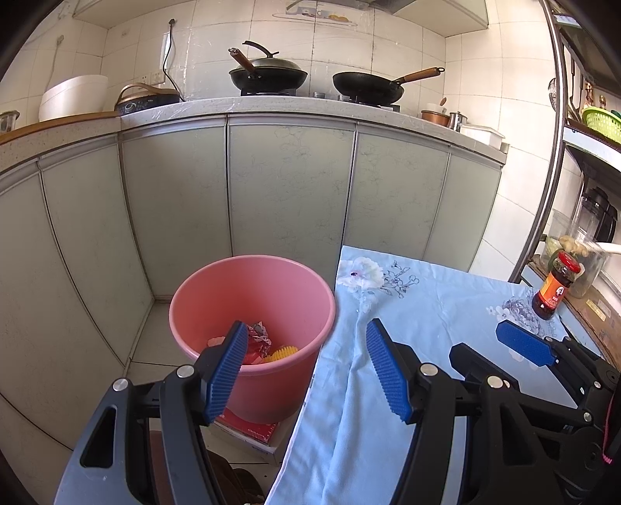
**Question:** Determine whether the pink bucket @ <252, 295> or the point at <244, 137> is closer to the camera.
**Answer:** the pink bucket @ <252, 295>

**Question:** Which is the closer of the two, the red box @ <248, 431> or the point at <162, 230>?
**Answer:** the red box @ <248, 431>

**Question:** The point at <385, 221> vs the point at <201, 175>, which is nearer the lens?
**Answer:** the point at <201, 175>

**Question:** In this picture, how far from the camera is the point at <368, 440>?
**Answer:** 17.0 cm

**Question:** How far away from the viewer does the point at <330, 256> sit?
**Answer:** 90.5 cm

**Question:** What is the depth value of the point at <302, 410>?
**Answer:** 18.9 cm

